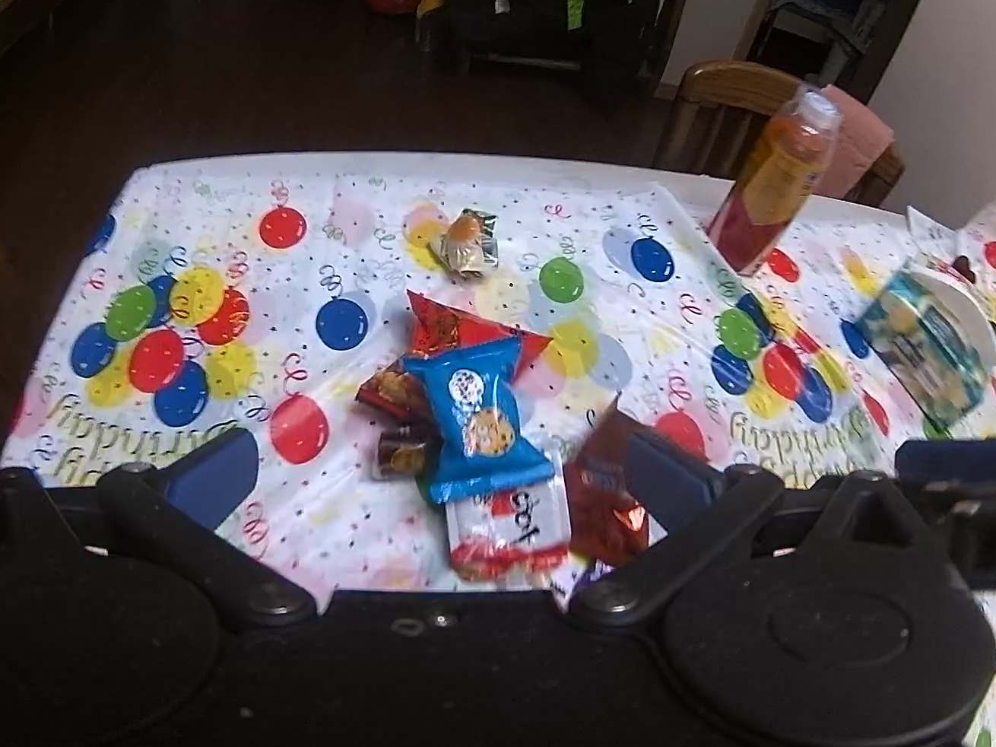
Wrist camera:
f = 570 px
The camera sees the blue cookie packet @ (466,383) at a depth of 30.5 cm.
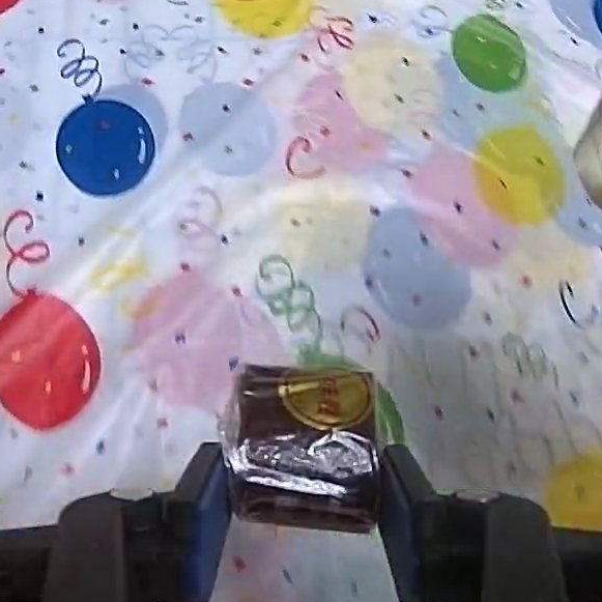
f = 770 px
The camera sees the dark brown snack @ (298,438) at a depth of 15.0 cm.
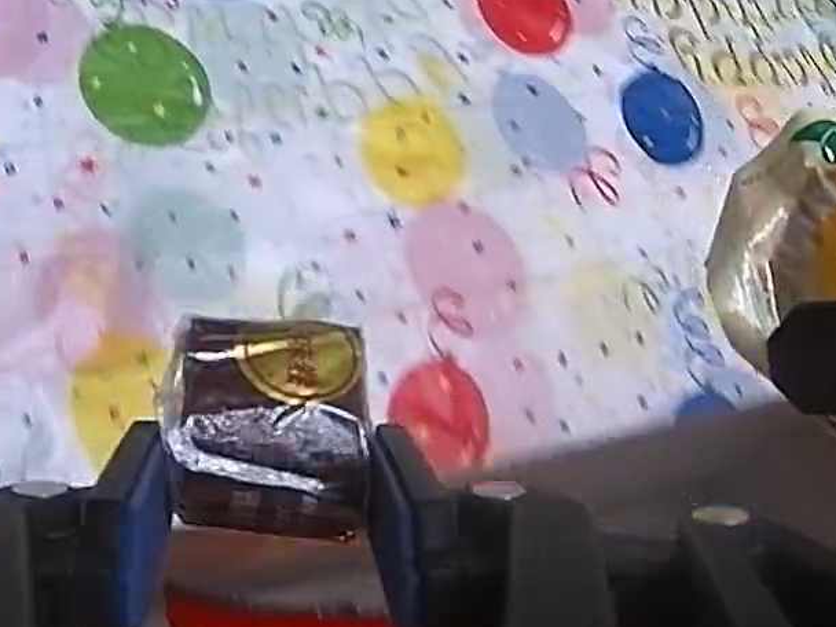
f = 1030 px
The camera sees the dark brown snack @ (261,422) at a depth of 14.8 cm.
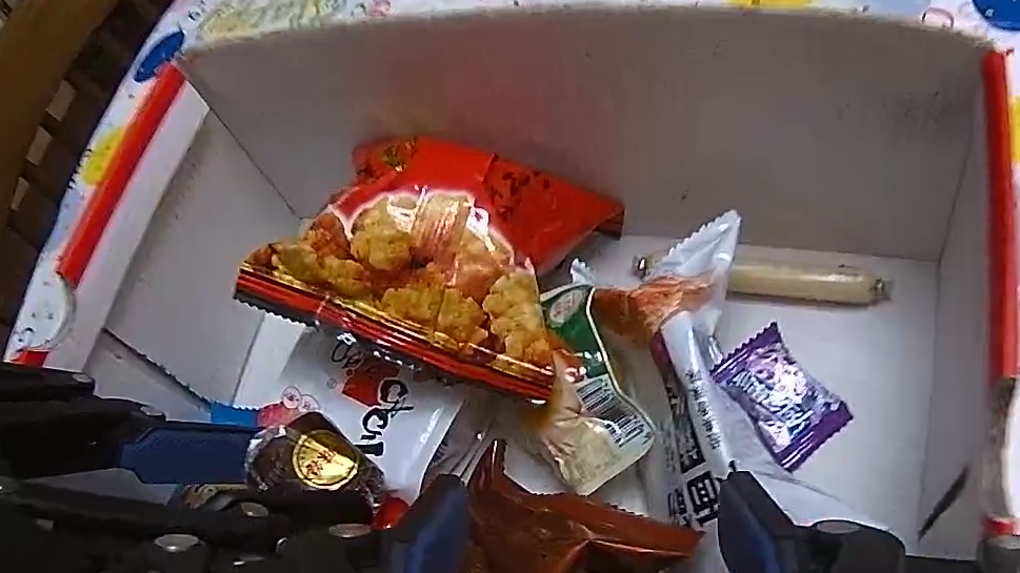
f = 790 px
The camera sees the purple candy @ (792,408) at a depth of 24.6 cm.
